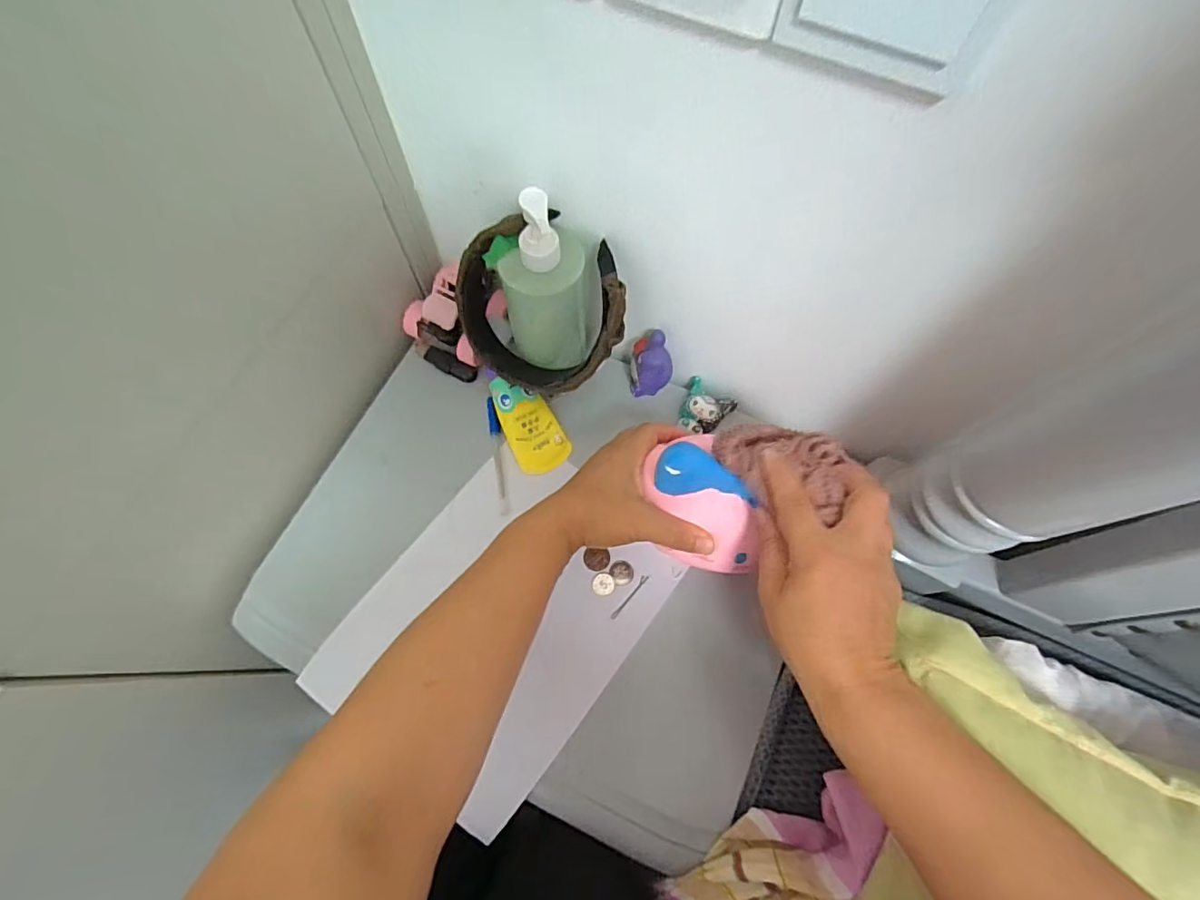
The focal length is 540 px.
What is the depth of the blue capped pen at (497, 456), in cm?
51.0
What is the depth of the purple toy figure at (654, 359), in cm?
51.2
